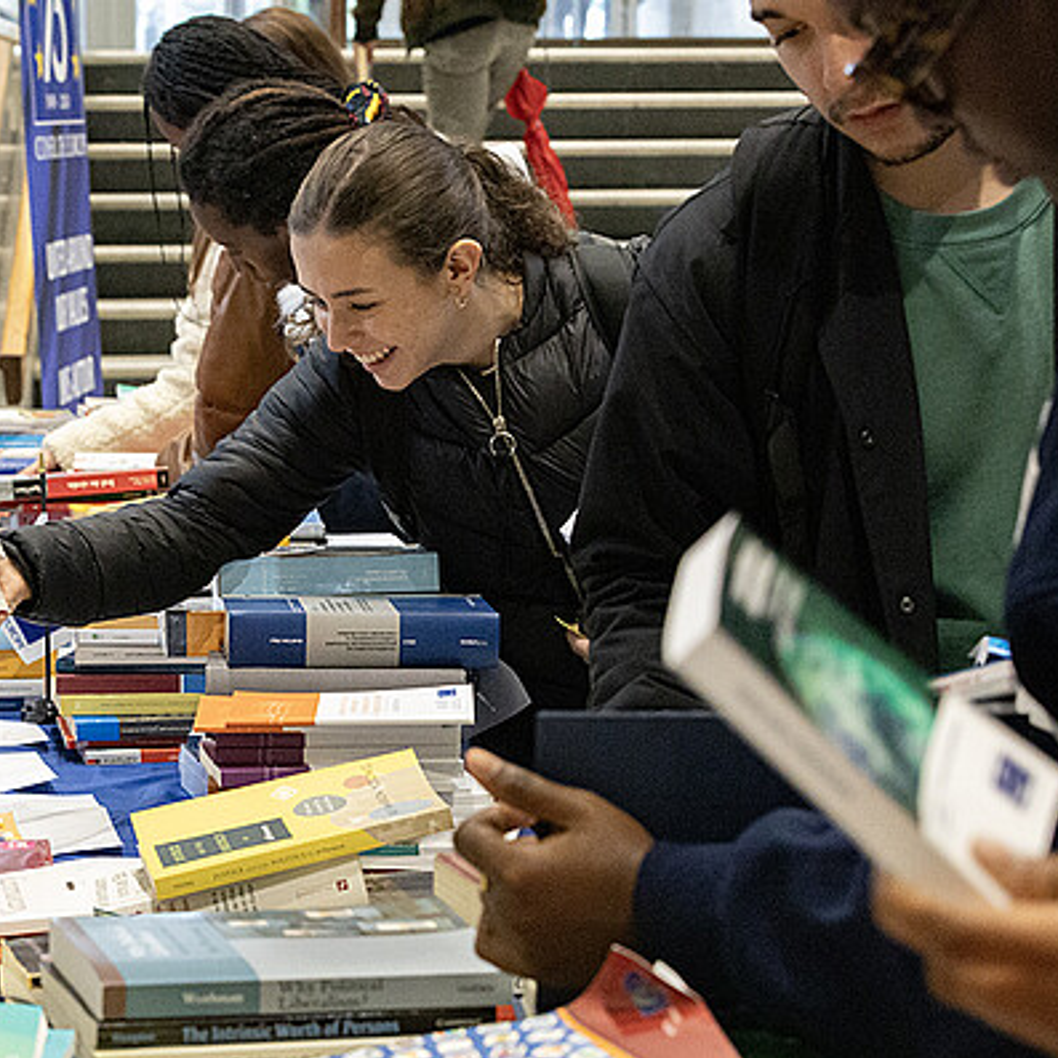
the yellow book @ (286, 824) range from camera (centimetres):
196
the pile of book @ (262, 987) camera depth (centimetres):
159
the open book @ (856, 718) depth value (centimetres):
107
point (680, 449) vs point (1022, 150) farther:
point (680, 449)
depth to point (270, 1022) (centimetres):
159
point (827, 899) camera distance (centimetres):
141
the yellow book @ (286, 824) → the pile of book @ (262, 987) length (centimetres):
38
